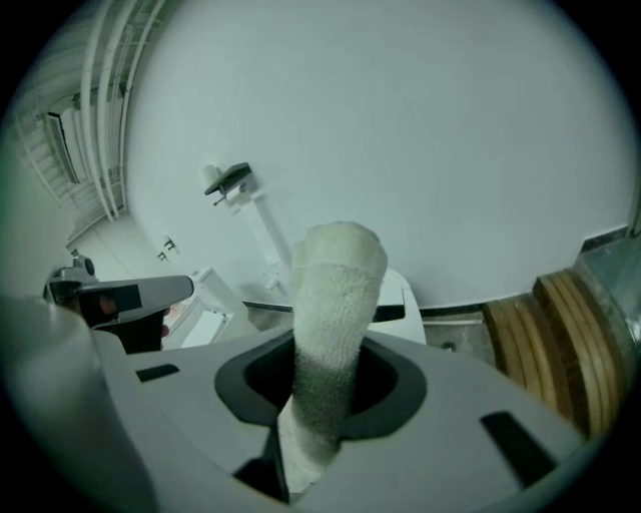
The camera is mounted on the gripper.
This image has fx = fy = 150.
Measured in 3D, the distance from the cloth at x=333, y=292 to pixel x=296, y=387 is 66 mm.
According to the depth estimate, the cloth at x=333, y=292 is 75 mm from the camera.
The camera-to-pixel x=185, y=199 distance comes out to 871 mm.
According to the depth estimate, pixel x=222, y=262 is 1168 mm from the camera.
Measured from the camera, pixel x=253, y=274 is 1086 mm away.
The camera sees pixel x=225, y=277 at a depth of 1333 mm.
